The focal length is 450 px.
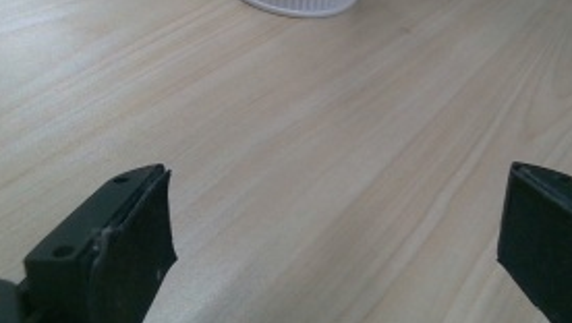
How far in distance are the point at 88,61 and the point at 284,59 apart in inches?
3.30

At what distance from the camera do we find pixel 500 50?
9.27 inches

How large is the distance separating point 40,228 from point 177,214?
0.134 feet

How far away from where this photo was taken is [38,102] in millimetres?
169

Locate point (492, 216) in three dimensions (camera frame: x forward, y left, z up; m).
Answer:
(0.165, -0.076, -0.020)

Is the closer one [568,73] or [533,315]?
[533,315]

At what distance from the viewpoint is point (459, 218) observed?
0.530ft

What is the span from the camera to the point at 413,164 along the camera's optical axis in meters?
0.176

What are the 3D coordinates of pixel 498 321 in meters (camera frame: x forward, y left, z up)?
(0.139, -0.066, -0.050)

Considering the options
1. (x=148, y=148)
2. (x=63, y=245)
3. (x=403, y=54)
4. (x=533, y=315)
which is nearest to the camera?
(x=63, y=245)

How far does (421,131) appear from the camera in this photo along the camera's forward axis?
0.617 feet

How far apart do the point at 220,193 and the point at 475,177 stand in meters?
0.100

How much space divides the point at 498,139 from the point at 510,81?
46 millimetres

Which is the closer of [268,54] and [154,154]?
[154,154]

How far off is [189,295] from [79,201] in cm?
4.8

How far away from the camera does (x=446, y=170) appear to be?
17.6 cm

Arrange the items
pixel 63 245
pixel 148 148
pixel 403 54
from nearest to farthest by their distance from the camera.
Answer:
pixel 63 245, pixel 148 148, pixel 403 54

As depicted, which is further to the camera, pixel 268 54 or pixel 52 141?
pixel 268 54

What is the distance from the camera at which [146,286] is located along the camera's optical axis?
84mm

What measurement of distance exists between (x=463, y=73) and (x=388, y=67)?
3.8 cm

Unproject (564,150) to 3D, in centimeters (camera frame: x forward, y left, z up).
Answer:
(19.4, -12.2, 0.5)

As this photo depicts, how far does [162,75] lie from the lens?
187mm

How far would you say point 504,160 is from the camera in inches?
7.24
